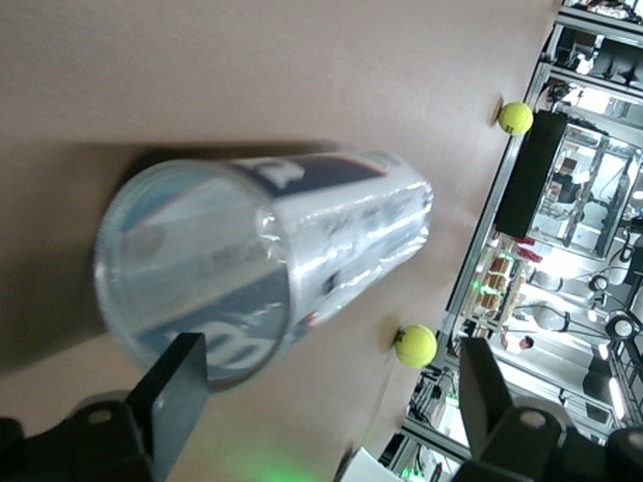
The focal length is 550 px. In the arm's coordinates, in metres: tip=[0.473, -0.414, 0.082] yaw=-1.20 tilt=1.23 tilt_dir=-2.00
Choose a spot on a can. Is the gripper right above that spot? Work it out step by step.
Can: pixel (266, 256)
Where the gripper would land: (156, 287)
Error right in the picture ≈ 0.025 m
Error up in the picture ≈ 0.004 m
Picture right, in the arm's axes = (cos(yaw), sin(yaw)) = (cos(-1.20), sin(-1.20)) = (0.362, -0.932)
Picture up, in the arm's axes = (-sin(yaw), cos(yaw)) = (0.932, 0.362)
Move = error right × picture right + error up × picture up = 0.025 × (0.362, -0.932) + 0.004 × (0.932, 0.362) = (0.013, -0.022) m
Target = tip + move = (0.473, -0.414) + (0.013, -0.022) = (0.486, -0.436) m
Distance to move = √(0.013² + (-0.022)²) = 0.026 m
Lined up (within 0.02 m)? 0.026 ≥ 0.02, so no
